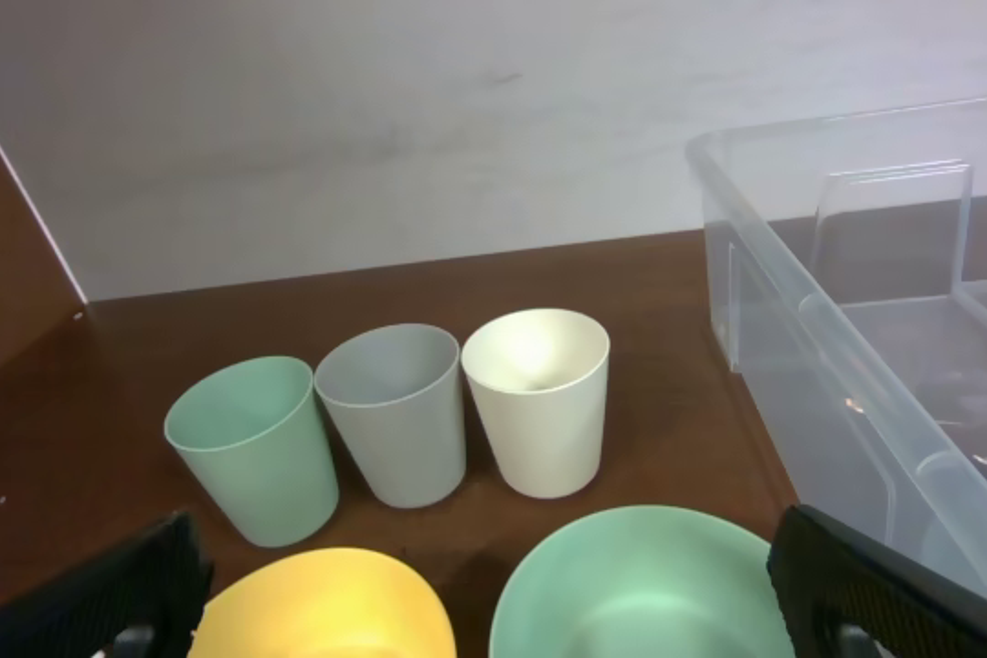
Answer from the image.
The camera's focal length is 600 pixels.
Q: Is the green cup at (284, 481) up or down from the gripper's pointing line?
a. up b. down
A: b. down
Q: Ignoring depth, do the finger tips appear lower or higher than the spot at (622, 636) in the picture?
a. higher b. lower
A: a. higher
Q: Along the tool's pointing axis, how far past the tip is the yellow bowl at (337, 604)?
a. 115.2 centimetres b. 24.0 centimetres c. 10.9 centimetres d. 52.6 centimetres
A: c. 10.9 centimetres
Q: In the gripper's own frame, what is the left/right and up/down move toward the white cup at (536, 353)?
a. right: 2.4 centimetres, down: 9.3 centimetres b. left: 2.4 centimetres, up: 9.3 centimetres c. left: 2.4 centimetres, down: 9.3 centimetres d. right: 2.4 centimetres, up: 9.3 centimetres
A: a. right: 2.4 centimetres, down: 9.3 centimetres
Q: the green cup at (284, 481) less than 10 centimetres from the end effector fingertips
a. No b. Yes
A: a. No
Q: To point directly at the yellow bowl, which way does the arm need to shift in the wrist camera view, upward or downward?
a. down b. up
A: a. down
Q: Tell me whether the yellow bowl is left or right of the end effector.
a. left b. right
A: a. left
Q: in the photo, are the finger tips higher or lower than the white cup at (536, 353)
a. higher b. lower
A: b. lower
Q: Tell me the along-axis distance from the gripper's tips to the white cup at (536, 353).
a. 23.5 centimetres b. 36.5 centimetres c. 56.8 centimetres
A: a. 23.5 centimetres
